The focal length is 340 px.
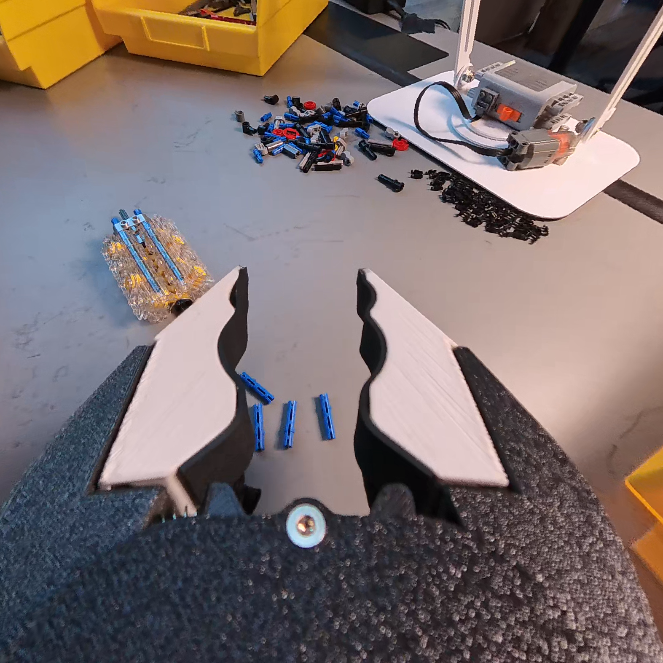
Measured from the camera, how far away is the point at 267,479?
172mm

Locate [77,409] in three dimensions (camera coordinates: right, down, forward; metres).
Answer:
(-0.141, 0.042, 0.179)

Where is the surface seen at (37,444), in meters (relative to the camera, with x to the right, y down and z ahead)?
(-0.154, 0.058, 0.169)

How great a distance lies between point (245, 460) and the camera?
0.258 feet

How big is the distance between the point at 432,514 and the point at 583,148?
39.7 centimetres

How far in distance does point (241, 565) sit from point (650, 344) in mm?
277

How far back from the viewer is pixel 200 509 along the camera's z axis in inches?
2.67

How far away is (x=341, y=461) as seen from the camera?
0.179 metres

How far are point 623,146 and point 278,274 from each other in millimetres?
357

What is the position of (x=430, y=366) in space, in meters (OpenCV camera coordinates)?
(0.025, 0.008, 0.090)

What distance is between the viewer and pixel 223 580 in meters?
0.048

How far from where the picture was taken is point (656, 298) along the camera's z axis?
0.247 m

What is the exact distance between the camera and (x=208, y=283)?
0.213 meters

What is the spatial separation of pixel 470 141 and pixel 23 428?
405 millimetres

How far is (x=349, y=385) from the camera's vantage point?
0.655 ft

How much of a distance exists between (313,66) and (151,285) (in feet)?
1.224

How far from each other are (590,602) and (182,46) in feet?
1.712

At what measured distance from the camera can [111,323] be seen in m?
0.206
